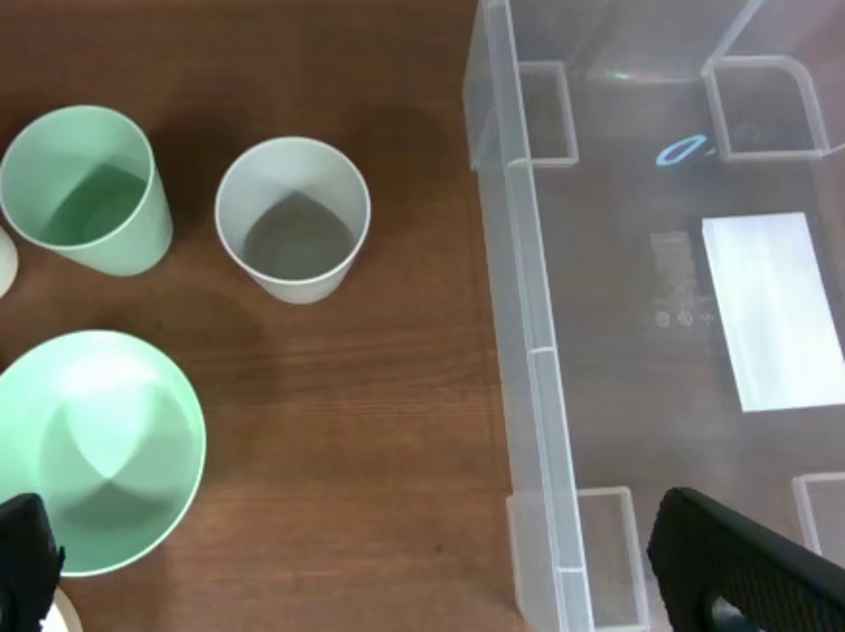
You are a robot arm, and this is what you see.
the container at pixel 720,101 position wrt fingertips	right by 24.7 cm, then up by 1.0 cm, then forward by 37.5 cm
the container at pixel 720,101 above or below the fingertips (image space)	above
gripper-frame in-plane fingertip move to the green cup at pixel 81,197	left by 16.7 cm, then down by 3.5 cm
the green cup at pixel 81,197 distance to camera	37.5 cm
